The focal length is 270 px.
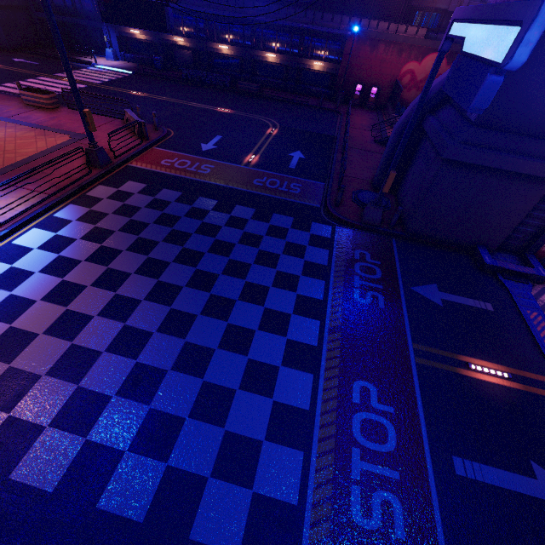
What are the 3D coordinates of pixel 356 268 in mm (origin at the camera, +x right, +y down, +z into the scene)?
(3261, -149, 10594)

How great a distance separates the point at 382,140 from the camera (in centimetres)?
2077

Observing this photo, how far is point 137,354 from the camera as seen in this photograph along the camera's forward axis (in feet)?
23.5

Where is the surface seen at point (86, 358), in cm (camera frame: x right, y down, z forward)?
(-474, 220, 694)

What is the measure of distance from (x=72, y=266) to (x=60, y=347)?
314cm

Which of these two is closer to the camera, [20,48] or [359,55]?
[359,55]

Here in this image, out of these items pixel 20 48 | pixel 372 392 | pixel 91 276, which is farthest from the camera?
pixel 20 48

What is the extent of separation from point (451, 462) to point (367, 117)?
2820cm

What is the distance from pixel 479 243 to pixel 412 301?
5.23 m

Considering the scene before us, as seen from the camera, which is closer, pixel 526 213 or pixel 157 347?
pixel 157 347

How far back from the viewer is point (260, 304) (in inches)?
347

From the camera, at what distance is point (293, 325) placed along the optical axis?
8.38 m

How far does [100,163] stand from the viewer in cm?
1338

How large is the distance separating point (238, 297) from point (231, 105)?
22.4 metres

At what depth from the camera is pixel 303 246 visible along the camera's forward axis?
36.8ft

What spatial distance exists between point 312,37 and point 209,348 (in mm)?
31966

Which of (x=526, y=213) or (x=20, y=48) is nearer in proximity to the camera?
(x=526, y=213)

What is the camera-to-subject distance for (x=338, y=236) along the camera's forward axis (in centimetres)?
1200

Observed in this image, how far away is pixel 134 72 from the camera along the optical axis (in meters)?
28.5

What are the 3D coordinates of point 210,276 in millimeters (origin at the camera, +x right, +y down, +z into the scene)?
(-2140, 133, 9445)

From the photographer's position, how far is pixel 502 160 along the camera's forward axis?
9.45m

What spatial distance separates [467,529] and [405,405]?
2352 mm

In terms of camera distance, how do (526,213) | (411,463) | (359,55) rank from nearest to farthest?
(411,463) → (526,213) → (359,55)
